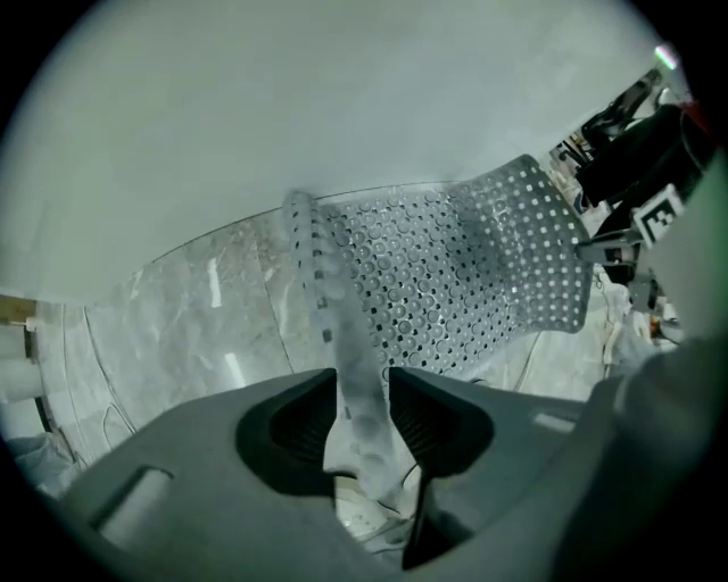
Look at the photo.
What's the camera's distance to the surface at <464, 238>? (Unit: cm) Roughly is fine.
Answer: Maybe 31cm.
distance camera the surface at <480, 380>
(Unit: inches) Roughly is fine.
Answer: Somewhere near 11in.
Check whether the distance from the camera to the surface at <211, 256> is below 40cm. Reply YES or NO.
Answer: YES
